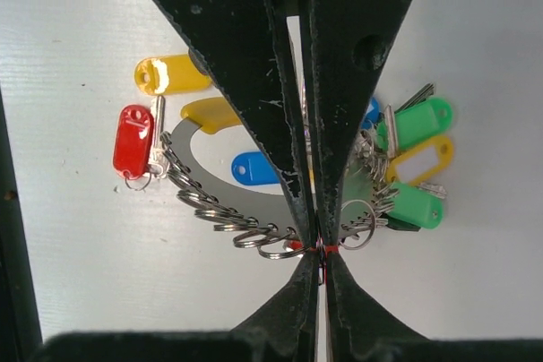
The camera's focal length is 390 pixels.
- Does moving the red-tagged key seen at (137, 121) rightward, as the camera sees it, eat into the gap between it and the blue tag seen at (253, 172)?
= yes
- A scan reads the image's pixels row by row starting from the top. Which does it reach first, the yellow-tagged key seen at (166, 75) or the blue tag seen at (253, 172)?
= the yellow-tagged key
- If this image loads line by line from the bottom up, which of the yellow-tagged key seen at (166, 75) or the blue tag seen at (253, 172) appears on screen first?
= the blue tag
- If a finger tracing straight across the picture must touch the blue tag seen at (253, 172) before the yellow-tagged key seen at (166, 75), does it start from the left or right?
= right
